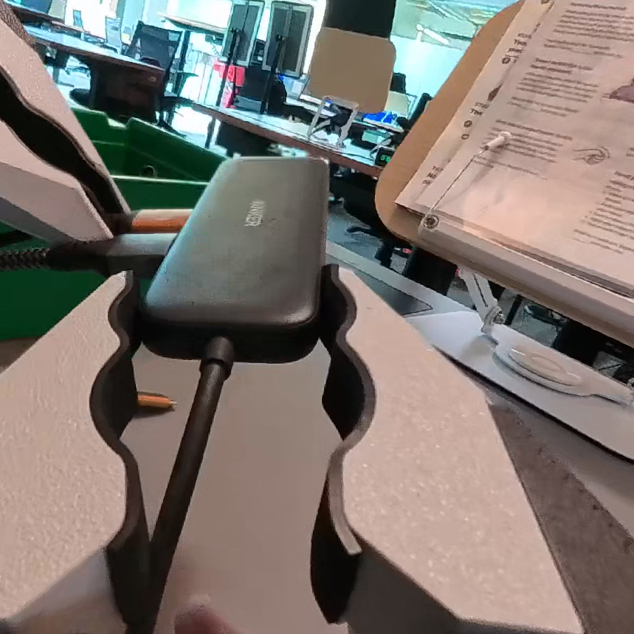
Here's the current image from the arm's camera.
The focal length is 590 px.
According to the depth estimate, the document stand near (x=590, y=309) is 41.9 cm from the camera.
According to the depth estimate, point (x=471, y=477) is 8.2 cm from the camera.
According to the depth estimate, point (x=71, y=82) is 440.9 cm from the camera.
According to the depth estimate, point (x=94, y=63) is 337.9 cm from the camera.
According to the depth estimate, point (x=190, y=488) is 10.5 cm from the camera.
